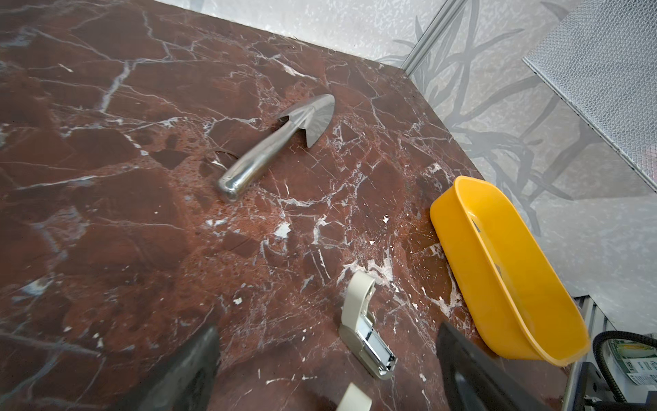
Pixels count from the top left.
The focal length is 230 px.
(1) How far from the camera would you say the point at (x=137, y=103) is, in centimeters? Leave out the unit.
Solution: 24
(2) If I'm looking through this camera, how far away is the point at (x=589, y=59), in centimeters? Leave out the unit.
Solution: 42
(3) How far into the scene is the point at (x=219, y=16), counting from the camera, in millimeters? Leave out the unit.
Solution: 408
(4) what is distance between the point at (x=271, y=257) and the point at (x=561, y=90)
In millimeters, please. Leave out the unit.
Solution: 585
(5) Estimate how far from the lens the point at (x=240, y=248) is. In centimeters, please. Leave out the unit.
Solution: 22
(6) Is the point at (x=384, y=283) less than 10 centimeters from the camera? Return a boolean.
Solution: false
